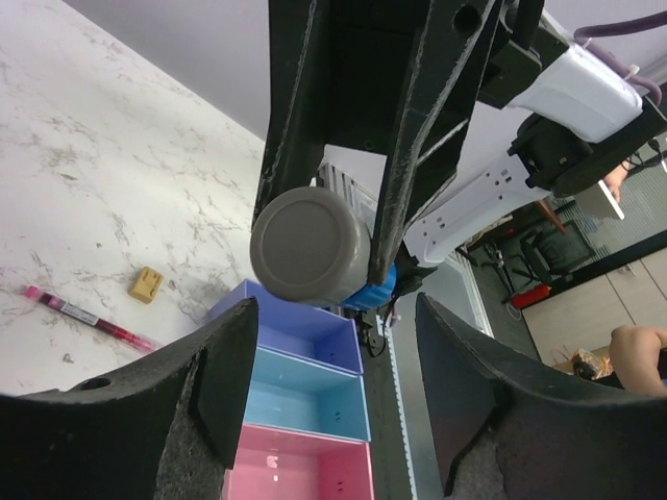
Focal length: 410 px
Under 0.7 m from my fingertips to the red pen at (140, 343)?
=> Yes.
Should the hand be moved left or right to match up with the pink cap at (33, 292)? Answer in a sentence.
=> For alignment with the pink cap at (33, 292), the direction of travel is left.
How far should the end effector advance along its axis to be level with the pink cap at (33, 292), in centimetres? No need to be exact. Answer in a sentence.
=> In the gripper's forward direction, the gap from the tips to the pink cap at (33, 292) measures 11 cm.
